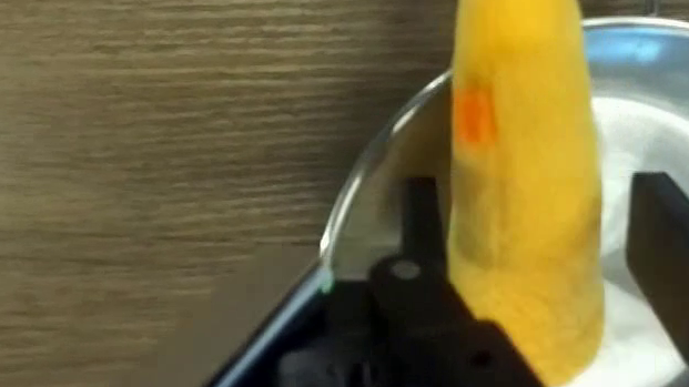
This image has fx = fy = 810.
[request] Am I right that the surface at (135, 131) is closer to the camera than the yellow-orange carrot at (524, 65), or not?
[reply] no
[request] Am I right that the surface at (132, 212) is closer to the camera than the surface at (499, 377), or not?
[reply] no
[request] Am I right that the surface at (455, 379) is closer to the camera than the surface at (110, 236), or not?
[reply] yes
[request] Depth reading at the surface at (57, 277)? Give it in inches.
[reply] 9.0
